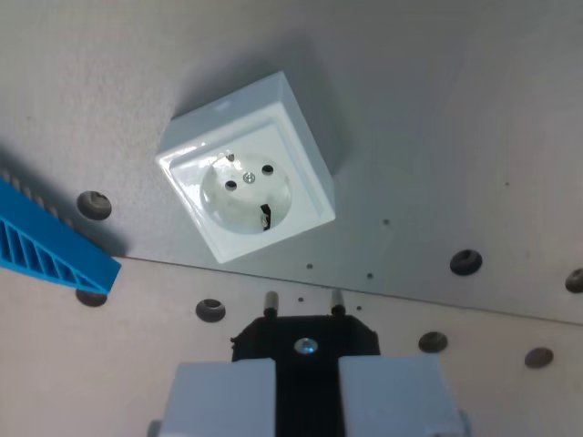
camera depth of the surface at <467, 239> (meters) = 0.315
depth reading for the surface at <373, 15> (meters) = 0.256
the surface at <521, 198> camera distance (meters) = 0.303
